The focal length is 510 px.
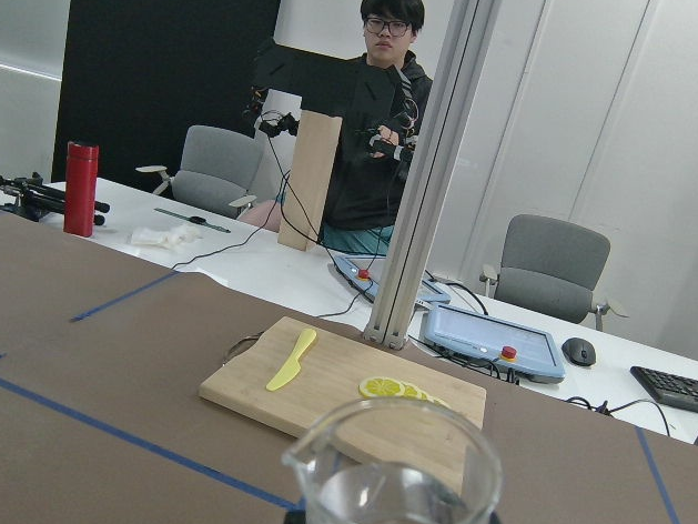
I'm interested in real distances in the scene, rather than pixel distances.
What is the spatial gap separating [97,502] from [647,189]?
2.601 m

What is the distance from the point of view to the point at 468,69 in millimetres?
694

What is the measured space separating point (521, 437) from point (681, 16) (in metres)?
2.325

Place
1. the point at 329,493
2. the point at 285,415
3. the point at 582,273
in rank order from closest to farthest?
1. the point at 329,493
2. the point at 285,415
3. the point at 582,273

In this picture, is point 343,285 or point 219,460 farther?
point 343,285

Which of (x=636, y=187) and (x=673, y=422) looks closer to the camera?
(x=673, y=422)

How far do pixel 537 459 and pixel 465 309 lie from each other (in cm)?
69.5

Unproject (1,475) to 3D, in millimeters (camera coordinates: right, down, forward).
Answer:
(-308, 189, 452)

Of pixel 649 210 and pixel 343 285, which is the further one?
pixel 649 210

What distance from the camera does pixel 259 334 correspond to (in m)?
0.777

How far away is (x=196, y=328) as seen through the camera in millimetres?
761

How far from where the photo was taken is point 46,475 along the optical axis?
0.462 metres

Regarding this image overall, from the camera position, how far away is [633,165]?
239.3cm

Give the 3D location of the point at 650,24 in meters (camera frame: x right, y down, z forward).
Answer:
(1.317, -1.035, 2.227)

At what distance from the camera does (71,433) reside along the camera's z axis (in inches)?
20.30

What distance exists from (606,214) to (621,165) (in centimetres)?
23.7

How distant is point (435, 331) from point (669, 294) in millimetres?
1948

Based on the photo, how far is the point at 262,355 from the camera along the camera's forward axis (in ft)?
2.287

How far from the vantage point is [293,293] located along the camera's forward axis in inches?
47.67

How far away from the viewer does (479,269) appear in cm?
269.3

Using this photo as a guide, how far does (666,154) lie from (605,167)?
26.0cm

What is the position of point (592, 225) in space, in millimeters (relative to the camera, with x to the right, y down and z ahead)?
(1186, -176, 2507)

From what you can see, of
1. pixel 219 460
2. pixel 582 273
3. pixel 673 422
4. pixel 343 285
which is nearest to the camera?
pixel 219 460
